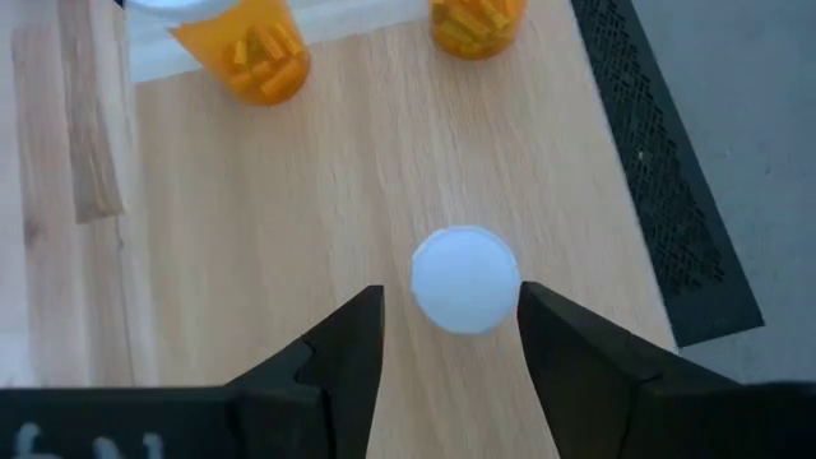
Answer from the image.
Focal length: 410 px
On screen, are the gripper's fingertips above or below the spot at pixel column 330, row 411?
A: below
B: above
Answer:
B: above
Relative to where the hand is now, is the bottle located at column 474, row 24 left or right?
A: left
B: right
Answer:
B: right
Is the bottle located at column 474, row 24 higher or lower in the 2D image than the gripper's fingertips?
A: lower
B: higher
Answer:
B: higher
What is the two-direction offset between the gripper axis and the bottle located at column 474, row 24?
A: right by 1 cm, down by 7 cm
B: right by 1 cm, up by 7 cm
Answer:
B: right by 1 cm, up by 7 cm
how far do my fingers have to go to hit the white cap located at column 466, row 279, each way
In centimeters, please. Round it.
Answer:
Right by 0 cm, up by 1 cm, back by 1 cm.
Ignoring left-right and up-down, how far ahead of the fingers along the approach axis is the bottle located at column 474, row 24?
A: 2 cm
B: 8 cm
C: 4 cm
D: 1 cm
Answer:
B: 8 cm
